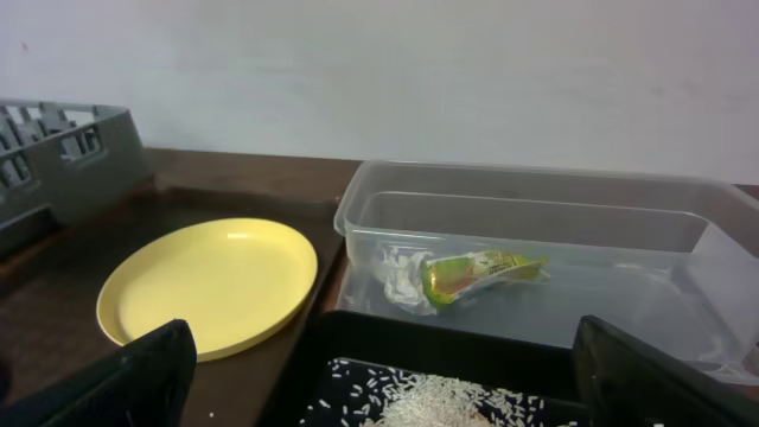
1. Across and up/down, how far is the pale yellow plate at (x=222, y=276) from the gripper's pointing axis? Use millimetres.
It's 148 millimetres left and 138 millimetres down in the gripper's frame.
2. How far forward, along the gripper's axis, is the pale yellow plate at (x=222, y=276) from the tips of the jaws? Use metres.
Roughly 0.235 metres ahead of the tips.
